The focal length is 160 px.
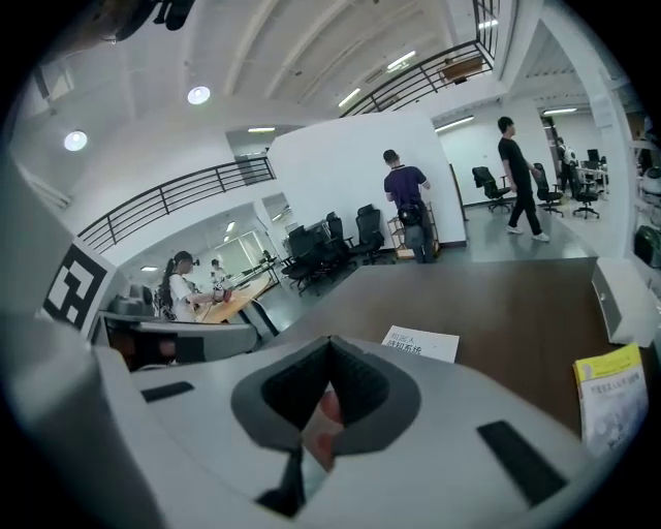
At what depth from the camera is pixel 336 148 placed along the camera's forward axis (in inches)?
102.26

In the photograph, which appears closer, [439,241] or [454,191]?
[454,191]

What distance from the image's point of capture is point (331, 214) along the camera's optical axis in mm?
2871

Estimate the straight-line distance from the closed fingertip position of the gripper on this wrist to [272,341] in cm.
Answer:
62.6

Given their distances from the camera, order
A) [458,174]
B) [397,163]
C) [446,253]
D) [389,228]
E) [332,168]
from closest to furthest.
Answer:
[397,163] < [446,253] < [389,228] < [332,168] < [458,174]

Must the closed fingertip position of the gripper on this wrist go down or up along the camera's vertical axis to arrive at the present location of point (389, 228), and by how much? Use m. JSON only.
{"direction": "up", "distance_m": 0.615}

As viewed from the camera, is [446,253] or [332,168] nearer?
[446,253]

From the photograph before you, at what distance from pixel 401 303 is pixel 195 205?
4.446 m

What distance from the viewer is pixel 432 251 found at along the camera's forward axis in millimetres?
1782

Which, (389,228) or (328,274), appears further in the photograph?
(328,274)

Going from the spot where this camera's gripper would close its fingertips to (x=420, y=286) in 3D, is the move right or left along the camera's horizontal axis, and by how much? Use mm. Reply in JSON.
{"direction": "right", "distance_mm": 357}

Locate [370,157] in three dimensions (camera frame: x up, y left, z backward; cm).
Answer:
(179.0, -67.7, -231.5)

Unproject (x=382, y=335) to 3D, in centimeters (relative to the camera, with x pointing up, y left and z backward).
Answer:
(-21.8, -15.5, -42.4)

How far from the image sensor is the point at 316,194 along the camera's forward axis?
11.324ft

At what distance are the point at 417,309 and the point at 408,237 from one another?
1.458 metres

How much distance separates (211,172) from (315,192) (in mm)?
2913

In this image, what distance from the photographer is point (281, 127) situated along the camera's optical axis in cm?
465.5

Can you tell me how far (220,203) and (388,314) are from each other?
4.346 m

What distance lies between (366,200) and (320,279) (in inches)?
69.94

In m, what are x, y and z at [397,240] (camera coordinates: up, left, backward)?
(0.384, -1.160, -2.569)

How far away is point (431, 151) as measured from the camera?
172.5 centimetres

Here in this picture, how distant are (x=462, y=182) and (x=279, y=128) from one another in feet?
21.263

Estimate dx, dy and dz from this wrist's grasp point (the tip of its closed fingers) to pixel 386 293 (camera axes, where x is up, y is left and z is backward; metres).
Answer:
(-0.077, -0.236, -0.499)

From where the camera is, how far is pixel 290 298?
289.5 centimetres

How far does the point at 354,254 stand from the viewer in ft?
11.561

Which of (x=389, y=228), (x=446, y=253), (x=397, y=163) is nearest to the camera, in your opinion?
(x=397, y=163)

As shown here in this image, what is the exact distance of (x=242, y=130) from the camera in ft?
12.894
